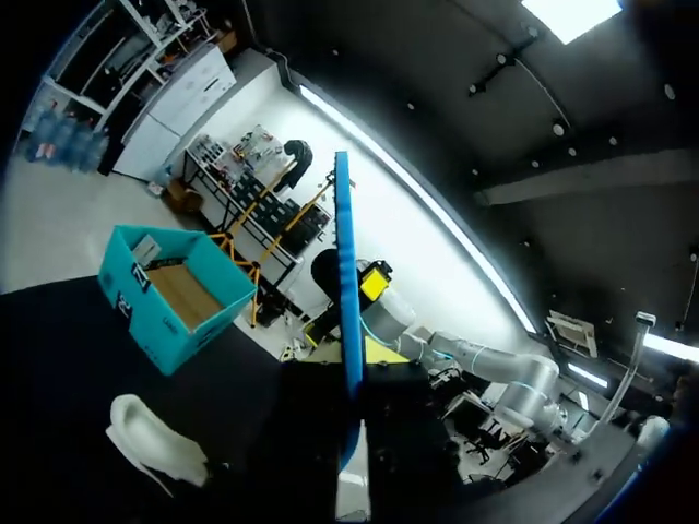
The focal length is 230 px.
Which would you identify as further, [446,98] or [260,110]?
[260,110]

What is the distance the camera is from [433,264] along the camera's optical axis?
3.367 metres

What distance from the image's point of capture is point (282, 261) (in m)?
3.131

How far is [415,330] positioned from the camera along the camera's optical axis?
11.080 feet

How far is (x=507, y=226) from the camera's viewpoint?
124.58 inches

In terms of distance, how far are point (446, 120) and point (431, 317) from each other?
2.936 meters

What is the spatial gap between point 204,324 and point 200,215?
11.265ft

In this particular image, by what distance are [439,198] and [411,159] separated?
679 mm

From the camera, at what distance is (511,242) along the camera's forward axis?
3.208m

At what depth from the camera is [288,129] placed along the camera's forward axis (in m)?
3.127

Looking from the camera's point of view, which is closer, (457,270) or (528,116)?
(528,116)

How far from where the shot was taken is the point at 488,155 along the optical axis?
2532mm

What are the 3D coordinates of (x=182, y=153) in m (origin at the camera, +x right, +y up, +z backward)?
(-2.434, 1.460, -2.334)

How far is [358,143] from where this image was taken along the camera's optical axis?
3.219 meters

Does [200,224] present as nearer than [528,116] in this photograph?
No

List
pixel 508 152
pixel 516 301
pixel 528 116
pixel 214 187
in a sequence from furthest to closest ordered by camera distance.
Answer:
pixel 516 301, pixel 214 187, pixel 508 152, pixel 528 116

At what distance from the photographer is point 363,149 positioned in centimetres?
322.4

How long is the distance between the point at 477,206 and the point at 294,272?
114.80 inches

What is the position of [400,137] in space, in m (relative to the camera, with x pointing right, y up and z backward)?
(0.657, 1.732, -2.975)

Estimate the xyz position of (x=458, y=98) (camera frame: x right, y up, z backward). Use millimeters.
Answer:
(1265, 1934, -2123)

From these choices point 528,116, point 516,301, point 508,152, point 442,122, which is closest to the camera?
point 528,116

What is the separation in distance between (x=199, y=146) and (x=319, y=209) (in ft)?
7.032

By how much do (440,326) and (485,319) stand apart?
0.950 metres
